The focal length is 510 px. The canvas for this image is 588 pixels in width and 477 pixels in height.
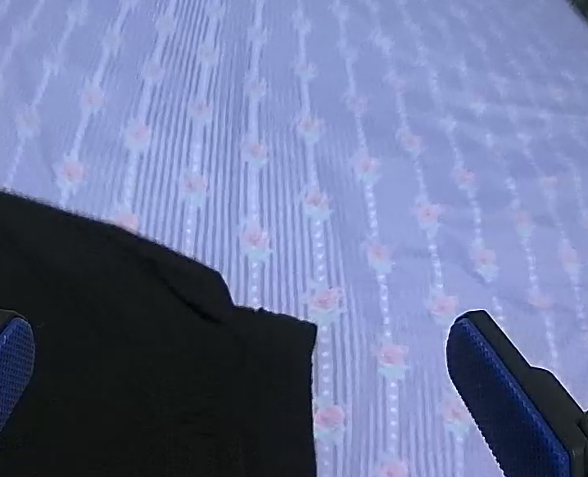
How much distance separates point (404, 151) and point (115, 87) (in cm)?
28.1

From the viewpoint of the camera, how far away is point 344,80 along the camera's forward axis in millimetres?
510

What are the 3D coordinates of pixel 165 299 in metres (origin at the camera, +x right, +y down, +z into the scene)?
(-0.085, 0.042, 0.331)

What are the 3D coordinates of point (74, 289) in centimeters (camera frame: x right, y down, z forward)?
(-14.7, 3.8, 32.0)

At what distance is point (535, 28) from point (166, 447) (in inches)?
31.06

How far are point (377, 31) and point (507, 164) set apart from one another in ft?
0.76

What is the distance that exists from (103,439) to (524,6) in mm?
881

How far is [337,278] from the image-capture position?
0.38 meters

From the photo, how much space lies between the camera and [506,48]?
641 mm

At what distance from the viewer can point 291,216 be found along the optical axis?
0.40 m

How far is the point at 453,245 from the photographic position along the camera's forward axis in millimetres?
422

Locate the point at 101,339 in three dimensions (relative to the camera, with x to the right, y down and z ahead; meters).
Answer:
(-0.122, 0.068, 0.307)

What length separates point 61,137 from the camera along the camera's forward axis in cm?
39.3

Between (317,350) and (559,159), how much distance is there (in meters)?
0.37

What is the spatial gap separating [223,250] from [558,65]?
1.964 feet

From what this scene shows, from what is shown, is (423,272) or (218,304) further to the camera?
(423,272)

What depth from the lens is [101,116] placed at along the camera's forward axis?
0.41 m

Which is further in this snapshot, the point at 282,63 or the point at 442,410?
the point at 282,63

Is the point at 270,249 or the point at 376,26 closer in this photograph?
the point at 270,249

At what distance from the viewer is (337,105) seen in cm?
48.6

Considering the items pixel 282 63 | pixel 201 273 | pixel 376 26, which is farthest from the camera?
pixel 376 26

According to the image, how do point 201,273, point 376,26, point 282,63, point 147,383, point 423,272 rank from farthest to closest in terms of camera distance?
point 376,26 → point 282,63 → point 423,272 → point 201,273 → point 147,383

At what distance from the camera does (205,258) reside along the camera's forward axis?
367mm
